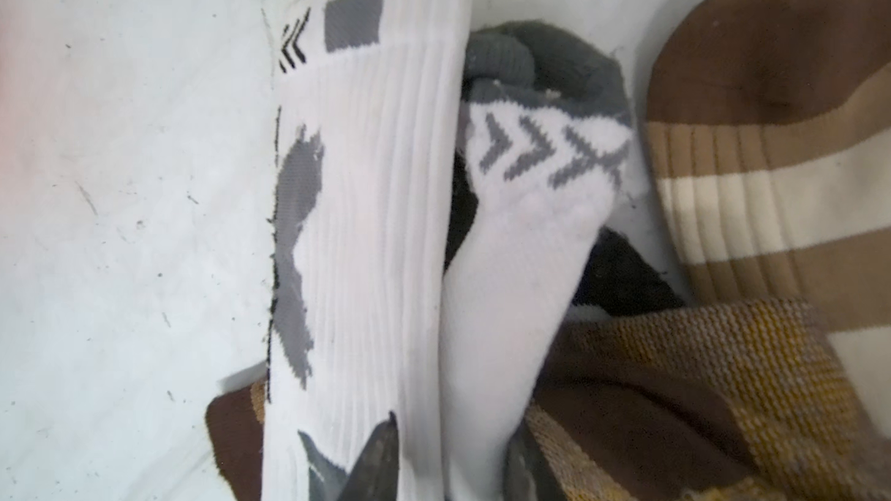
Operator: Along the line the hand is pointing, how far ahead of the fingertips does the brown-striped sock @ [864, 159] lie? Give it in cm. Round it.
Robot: 3
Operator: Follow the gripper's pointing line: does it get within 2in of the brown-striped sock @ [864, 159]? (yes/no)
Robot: No.
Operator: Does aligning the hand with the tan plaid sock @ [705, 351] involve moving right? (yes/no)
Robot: Yes.
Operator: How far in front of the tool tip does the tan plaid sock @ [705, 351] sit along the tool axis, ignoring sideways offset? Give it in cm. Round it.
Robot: 1
